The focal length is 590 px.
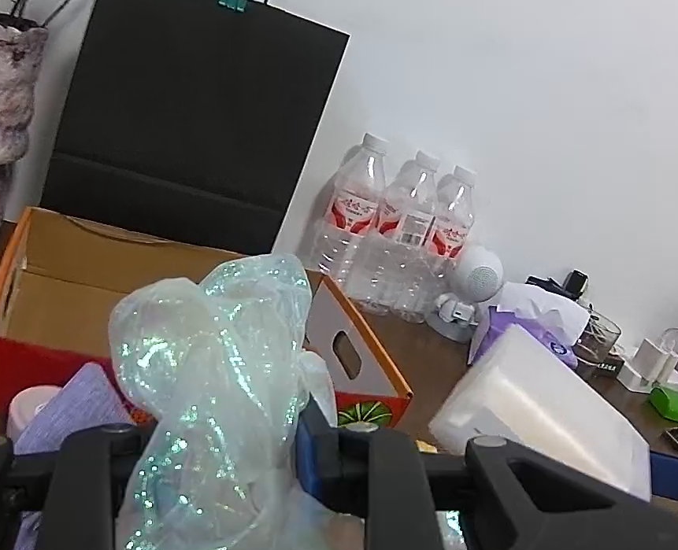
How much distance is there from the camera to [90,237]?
546mm

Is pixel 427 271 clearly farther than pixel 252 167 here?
Yes

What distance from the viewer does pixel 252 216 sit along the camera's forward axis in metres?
0.621

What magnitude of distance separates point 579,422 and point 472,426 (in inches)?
1.64

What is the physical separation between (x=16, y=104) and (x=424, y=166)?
1.653ft

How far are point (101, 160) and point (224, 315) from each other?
467 mm

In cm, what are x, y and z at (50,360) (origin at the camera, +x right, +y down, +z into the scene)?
(-18.5, 5.7, 34.6)

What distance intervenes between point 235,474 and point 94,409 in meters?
0.250

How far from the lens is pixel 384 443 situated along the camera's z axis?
0.102 m

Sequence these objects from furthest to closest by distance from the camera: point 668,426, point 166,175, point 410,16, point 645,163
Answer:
1. point 645,163
2. point 668,426
3. point 410,16
4. point 166,175

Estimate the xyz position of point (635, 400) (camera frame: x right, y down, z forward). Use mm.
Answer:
(514, 211, 900)

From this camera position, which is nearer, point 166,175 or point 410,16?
point 166,175

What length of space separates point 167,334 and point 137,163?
1.538 feet

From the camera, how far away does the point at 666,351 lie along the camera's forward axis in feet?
2.994

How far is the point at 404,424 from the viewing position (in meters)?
0.582

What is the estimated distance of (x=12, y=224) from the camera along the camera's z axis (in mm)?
624

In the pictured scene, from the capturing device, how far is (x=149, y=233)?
1.934ft

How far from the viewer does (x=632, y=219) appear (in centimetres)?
95.9

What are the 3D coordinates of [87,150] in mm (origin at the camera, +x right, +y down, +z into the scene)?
(-246, -124, 534)

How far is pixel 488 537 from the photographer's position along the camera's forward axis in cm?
8.3

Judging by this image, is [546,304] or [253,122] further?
[546,304]

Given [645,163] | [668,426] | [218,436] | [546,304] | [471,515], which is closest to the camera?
[471,515]
